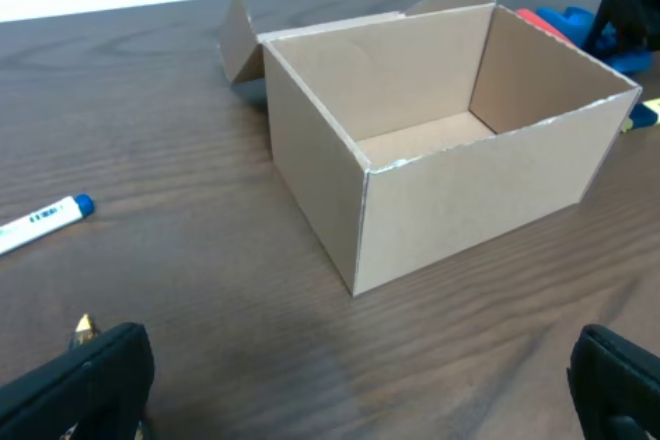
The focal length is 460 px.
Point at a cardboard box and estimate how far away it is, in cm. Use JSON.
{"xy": [446, 115], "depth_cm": 40.9}
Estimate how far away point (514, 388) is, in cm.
23.5
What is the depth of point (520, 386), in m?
0.235
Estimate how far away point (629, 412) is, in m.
0.076
